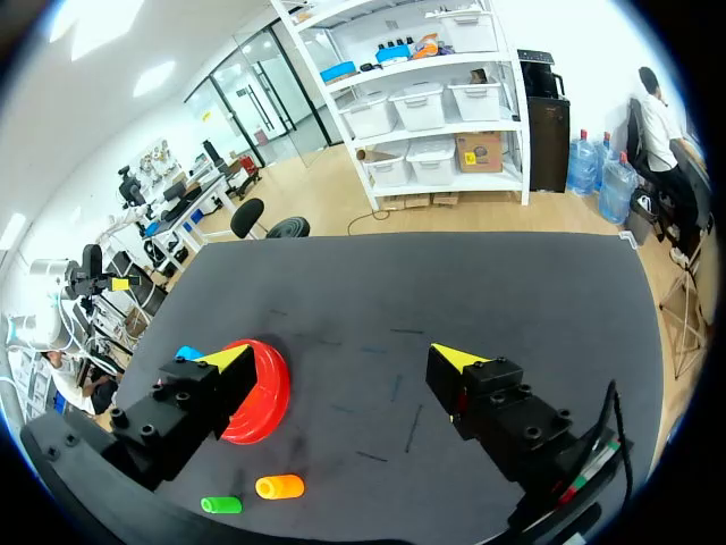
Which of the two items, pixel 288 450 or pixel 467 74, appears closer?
pixel 288 450

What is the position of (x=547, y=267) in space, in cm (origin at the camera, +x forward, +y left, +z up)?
(25.0, -27.5, -0.3)

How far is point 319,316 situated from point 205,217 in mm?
4228

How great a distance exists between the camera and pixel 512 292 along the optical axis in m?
0.257

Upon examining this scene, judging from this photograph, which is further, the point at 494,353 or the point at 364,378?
the point at 364,378

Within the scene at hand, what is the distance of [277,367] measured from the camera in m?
0.302

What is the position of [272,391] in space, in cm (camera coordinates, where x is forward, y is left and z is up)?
(27.5, 10.1, -16.7)

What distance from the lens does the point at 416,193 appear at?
5.261 feet

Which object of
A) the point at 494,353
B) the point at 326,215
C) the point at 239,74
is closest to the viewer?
the point at 494,353

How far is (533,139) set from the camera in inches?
37.90

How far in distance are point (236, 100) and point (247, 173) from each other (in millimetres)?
1425

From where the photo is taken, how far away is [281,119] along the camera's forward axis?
3.305 metres

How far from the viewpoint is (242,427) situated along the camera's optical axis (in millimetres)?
244

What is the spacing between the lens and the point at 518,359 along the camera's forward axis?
0.202 m

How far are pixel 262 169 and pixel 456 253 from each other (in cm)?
455.4

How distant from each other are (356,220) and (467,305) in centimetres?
157.8

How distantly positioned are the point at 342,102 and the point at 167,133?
358.6 centimetres

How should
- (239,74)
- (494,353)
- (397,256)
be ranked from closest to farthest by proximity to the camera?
(494,353) < (397,256) < (239,74)

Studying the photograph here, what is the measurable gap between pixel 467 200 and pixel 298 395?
1.612m

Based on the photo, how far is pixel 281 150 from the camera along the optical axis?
3.763 meters

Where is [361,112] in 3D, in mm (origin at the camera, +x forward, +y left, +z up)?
(1200, -70, 888)

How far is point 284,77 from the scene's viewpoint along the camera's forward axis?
103.07 inches

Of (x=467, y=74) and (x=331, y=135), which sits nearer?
(x=467, y=74)
